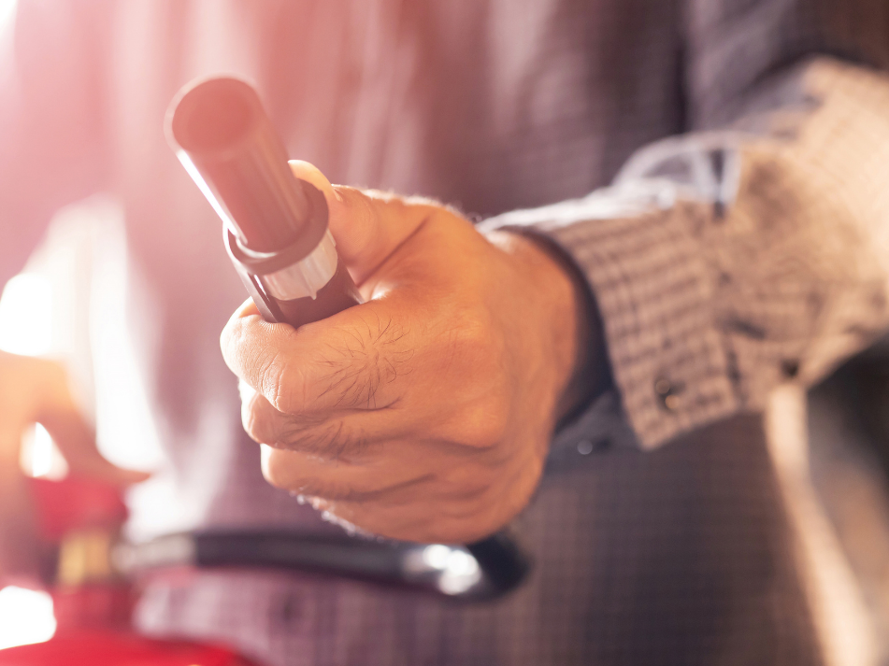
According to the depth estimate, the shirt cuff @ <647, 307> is 36.8 cm from the camera.
